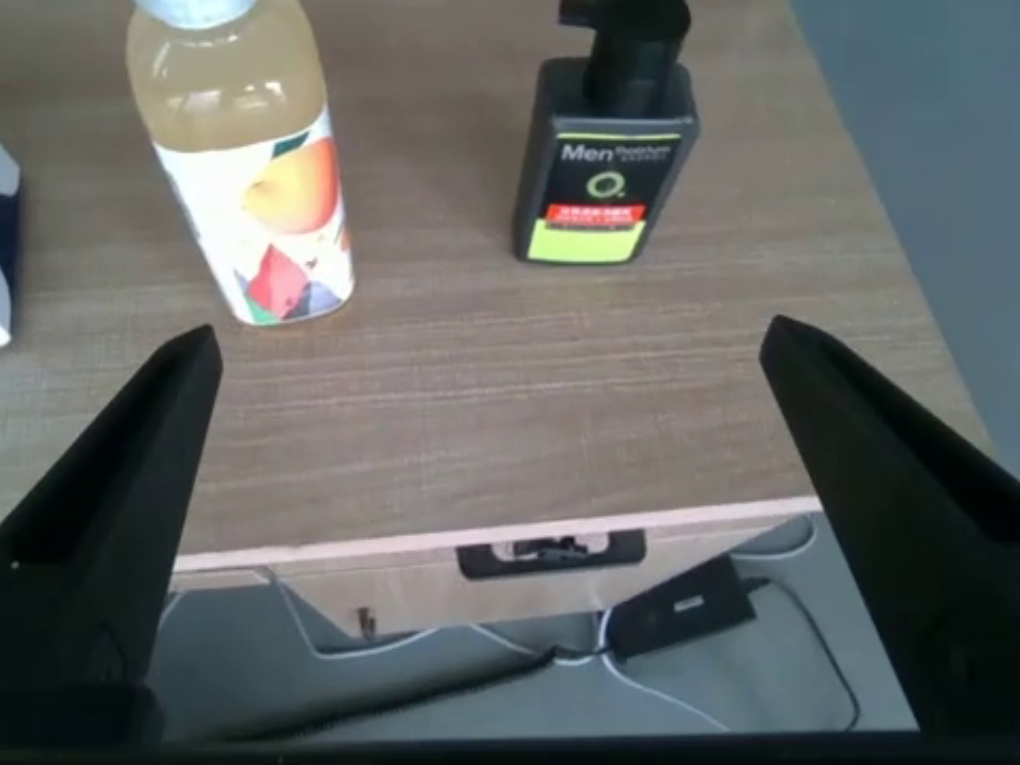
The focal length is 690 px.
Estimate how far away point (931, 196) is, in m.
1.336
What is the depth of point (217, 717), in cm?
86.3
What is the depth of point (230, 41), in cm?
21.7
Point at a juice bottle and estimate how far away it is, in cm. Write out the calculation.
Location: (245, 181)
Edge pixels: (164, 170), (333, 140)
Span in pixels = √((333 − 164)² + (170 − 140)²) = 172 px
True span ≈ 6.2 cm
Depth = focal length × true span / span in pixels = 690 × 6.2 / 172 = 24.9 cm
